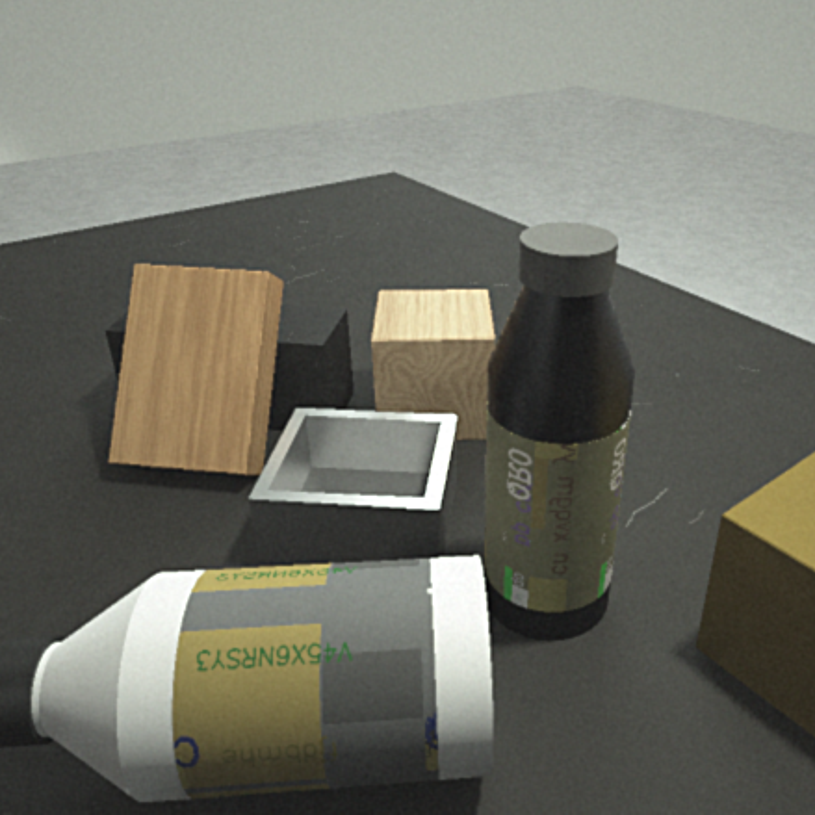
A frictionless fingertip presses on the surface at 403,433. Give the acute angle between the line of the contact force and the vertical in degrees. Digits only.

90

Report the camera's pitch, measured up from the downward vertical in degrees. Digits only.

58

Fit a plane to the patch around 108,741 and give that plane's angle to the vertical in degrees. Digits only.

18

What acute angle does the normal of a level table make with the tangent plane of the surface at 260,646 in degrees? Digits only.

63

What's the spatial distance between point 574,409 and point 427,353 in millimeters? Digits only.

149

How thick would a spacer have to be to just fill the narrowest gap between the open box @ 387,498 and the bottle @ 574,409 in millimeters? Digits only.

19

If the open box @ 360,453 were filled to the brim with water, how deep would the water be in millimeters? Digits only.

29

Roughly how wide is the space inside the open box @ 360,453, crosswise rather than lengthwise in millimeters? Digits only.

55

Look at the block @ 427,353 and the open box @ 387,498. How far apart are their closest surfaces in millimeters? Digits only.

25

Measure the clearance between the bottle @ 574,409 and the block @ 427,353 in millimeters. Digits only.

84

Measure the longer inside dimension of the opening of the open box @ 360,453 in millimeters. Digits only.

63

